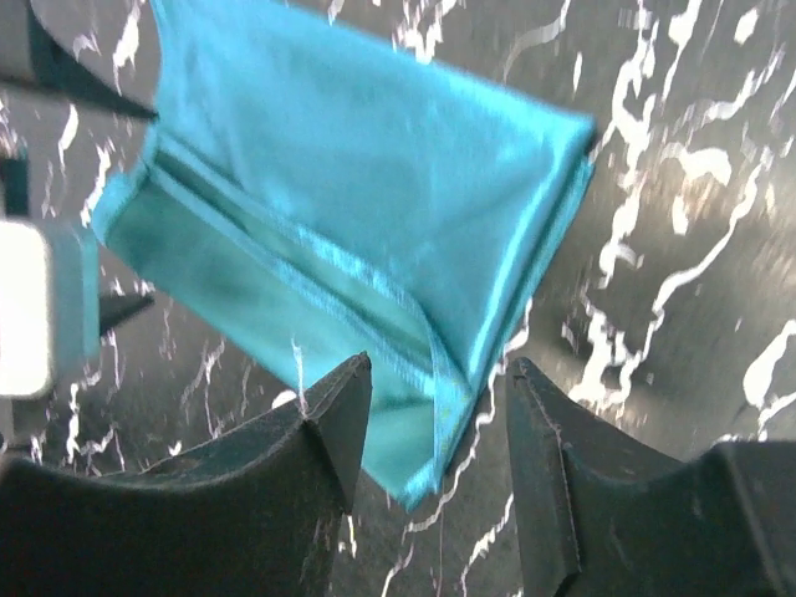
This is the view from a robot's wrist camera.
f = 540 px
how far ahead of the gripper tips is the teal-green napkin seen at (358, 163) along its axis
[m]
around 0.132 meters
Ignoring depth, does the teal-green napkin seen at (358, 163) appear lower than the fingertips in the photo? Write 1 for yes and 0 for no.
0
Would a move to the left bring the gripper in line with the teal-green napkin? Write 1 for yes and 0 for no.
1
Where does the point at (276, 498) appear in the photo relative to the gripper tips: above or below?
below
